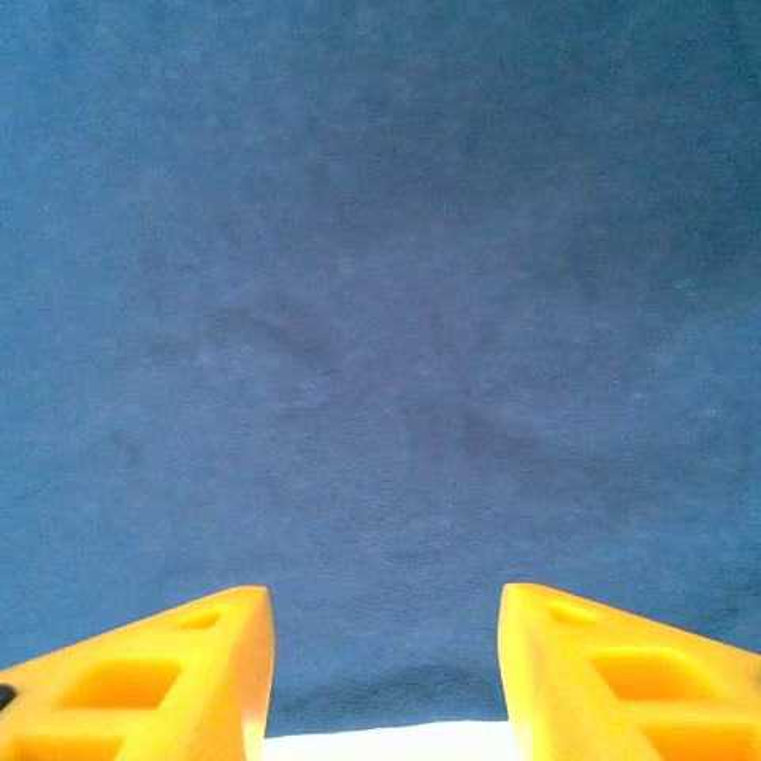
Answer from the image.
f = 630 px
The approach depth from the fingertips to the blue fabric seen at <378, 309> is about 8 centimetres.
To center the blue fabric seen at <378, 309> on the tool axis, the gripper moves 0 centimetres left and 2 centimetres up.
